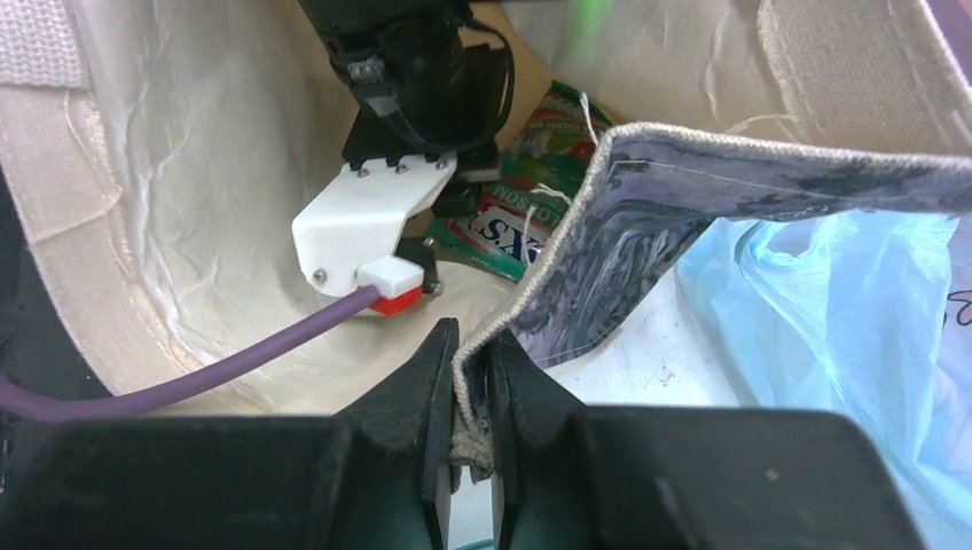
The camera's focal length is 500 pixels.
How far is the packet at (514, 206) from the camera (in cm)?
35.3
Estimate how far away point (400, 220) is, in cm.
19.2
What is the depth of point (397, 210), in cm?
19.6
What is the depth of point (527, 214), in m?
0.34
